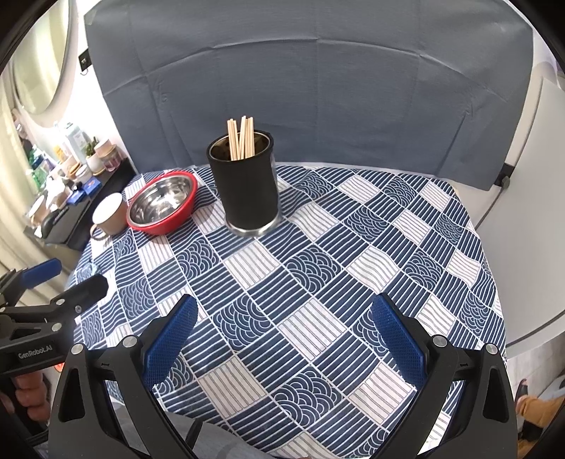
How much depth separates the point at (209, 298) from the point at (139, 124)?
A. 2.8 inches
B. 5.0 inches
C. 8.6 inches
B.
Tell me the distance from the viewpoint to the point at (205, 76).
A. 9.6 inches
B. 14.1 inches
B.
How far does the point at (171, 356) lie from the point of view of this shot?
A. 3.1 inches
B. 1.8 inches
A.
Depth check: which is nearer the camera, the point at (180, 399) or the point at (110, 220)?
A. the point at (110, 220)
B. the point at (180, 399)
B.
Along the viewing direction, how far away is the point at (233, 196)?
A. 7.4 inches
B. 13.4 inches
B.
